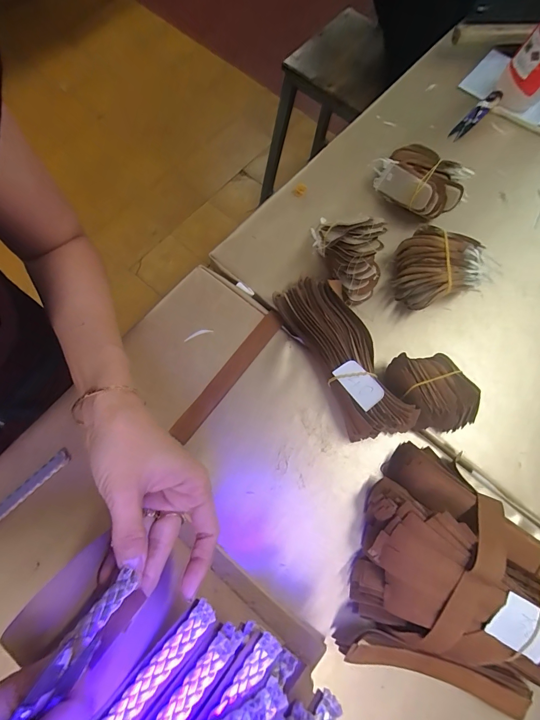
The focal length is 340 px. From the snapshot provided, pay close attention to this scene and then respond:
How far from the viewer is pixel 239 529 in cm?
31.6

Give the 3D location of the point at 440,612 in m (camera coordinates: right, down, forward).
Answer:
(0.131, 0.194, 0.259)

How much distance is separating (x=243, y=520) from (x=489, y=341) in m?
0.335

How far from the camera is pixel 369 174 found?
0.433 metres

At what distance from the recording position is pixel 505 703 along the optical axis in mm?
279

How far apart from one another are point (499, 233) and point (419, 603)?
0.421 metres

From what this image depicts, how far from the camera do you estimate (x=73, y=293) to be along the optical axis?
0.954ft

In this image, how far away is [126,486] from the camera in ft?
0.698

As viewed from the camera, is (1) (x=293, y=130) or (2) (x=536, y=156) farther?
(1) (x=293, y=130)

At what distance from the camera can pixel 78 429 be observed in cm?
33.7

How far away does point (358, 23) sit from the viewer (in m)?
0.726

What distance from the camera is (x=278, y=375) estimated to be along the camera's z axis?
1.178 ft

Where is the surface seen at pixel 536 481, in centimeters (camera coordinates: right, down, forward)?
(27.1, 12.4, 34.3)

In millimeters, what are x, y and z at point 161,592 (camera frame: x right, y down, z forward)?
(-77, 165, 239)

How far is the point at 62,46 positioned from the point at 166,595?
1796 mm

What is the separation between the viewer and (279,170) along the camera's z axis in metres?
1.389

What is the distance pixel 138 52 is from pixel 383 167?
1408 mm

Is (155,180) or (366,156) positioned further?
(155,180)

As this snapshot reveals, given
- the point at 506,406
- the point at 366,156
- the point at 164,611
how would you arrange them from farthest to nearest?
the point at 366,156
the point at 506,406
the point at 164,611

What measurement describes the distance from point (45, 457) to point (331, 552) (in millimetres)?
290

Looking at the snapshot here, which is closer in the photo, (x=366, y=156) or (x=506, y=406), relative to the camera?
(x=506, y=406)

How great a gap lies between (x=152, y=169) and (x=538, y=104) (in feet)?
4.229

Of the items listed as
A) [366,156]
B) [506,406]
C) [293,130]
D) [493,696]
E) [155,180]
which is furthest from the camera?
[155,180]
